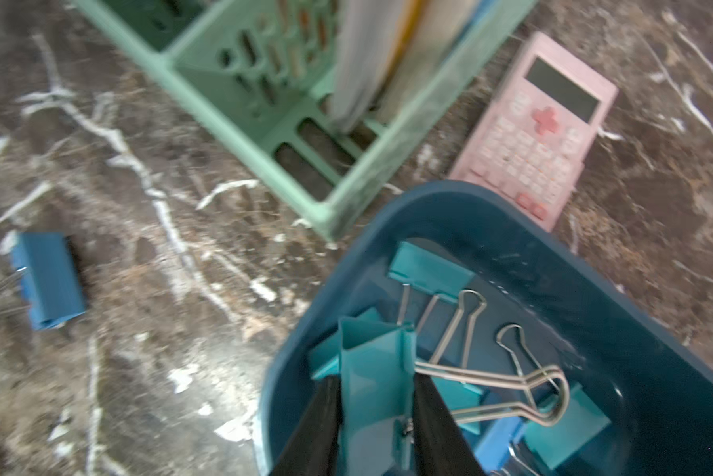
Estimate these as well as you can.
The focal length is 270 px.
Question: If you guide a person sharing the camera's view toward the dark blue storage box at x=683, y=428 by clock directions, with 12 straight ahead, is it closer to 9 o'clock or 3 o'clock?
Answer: 3 o'clock

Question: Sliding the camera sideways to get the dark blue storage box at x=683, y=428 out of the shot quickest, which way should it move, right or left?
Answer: Left

